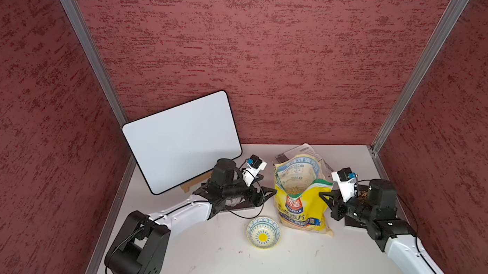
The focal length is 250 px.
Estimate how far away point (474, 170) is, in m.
0.739
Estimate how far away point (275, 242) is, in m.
0.897
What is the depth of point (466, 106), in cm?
77.4
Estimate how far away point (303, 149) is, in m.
1.207
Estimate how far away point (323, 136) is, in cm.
123.2
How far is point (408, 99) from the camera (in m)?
1.040
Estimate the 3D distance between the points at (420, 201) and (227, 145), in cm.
79.6
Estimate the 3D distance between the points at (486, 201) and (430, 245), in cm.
28.0
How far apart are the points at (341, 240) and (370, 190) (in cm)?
37.6
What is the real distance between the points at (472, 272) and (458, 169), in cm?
30.8
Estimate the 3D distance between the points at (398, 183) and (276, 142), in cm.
57.5
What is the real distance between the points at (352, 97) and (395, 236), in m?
0.685
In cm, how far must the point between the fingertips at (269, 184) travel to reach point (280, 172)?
5.5
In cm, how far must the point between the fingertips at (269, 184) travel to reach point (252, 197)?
10.6
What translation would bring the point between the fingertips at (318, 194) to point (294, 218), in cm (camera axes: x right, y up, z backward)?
-7.2, -8.5, -3.2
